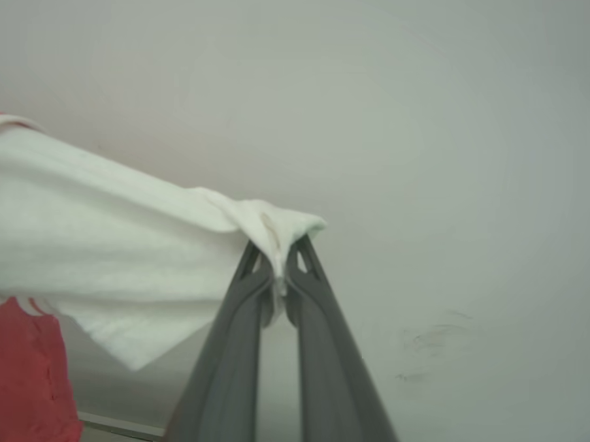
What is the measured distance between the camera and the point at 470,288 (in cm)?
39.5

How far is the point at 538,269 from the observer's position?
0.381 metres

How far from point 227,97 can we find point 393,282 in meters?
0.278

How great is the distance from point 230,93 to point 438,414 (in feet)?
1.895

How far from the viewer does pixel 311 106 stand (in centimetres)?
28.9

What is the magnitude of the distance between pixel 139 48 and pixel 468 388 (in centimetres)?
61.3

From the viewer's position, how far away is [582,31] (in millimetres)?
262

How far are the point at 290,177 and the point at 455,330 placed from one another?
1.007 feet

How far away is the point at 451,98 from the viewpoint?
0.943 feet

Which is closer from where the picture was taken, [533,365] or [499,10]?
[499,10]

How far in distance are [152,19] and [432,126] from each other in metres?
0.263

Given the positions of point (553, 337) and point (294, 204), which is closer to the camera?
point (294, 204)

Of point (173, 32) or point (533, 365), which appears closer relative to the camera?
point (173, 32)

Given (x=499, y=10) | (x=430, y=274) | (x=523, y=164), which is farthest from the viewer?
(x=430, y=274)

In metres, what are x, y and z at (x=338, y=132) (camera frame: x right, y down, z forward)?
(0.041, -0.084, 0.300)

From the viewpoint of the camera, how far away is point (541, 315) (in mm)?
418

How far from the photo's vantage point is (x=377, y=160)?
314 mm

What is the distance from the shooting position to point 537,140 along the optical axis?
0.306 m

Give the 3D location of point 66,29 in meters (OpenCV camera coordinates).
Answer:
(-0.196, -0.165, 0.252)

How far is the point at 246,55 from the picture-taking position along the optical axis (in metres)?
0.267

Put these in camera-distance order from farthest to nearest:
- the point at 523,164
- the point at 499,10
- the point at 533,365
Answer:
the point at 533,365, the point at 523,164, the point at 499,10

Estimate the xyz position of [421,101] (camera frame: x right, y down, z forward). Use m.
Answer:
(0.114, -0.108, 0.289)

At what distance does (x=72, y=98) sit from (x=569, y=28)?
0.439 m
